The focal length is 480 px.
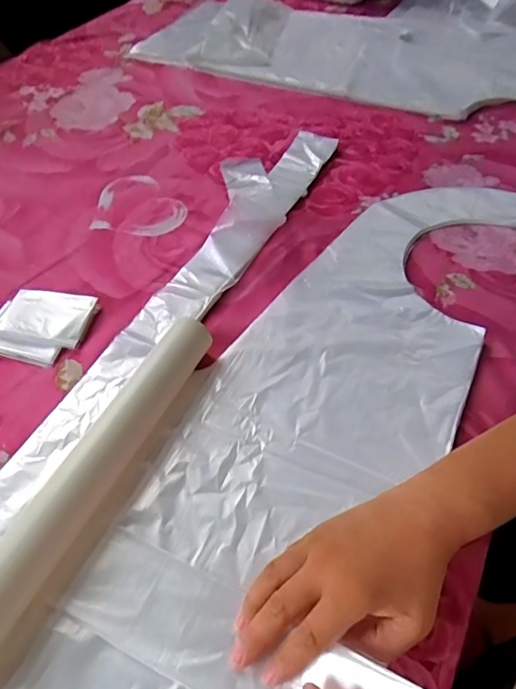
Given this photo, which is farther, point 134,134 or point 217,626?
point 134,134

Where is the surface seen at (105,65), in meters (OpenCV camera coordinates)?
(-0.256, -0.466, 0.815)

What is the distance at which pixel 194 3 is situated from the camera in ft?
3.258

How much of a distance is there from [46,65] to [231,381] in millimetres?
730

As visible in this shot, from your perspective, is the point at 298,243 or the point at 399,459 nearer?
the point at 399,459

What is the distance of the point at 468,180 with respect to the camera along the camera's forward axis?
0.629 m

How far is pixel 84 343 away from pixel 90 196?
235 millimetres

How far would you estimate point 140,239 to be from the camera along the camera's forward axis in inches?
21.73

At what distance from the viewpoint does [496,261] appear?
0.536 metres

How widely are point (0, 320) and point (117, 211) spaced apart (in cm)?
20.3

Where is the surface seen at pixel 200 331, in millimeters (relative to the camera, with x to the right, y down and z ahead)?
(-51, -11, 424)

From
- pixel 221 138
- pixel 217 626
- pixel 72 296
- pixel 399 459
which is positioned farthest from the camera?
pixel 221 138

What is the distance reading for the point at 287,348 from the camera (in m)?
0.449

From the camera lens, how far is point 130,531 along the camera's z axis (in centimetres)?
33.9

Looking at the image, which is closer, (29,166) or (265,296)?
(265,296)

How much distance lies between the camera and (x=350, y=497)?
1.181 feet

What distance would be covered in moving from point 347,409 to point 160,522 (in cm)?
17.8

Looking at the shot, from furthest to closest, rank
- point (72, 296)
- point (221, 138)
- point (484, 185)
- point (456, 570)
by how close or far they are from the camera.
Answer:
point (221, 138) → point (484, 185) → point (72, 296) → point (456, 570)

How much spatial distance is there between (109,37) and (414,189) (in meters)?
0.645

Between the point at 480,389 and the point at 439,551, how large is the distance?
0.185 m

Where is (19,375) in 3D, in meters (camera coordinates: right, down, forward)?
(-0.217, 0.029, 0.431)

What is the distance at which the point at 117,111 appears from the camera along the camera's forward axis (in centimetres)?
74.1

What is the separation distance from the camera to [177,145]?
671 mm
